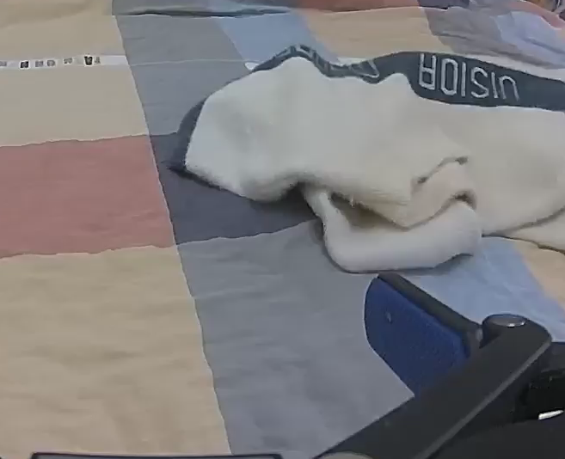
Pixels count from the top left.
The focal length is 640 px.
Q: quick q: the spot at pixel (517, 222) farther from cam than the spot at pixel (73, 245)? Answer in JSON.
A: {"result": true}
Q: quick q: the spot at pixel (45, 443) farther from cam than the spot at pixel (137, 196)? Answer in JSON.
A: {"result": false}
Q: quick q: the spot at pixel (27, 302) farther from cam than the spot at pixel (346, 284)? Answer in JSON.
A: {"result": false}
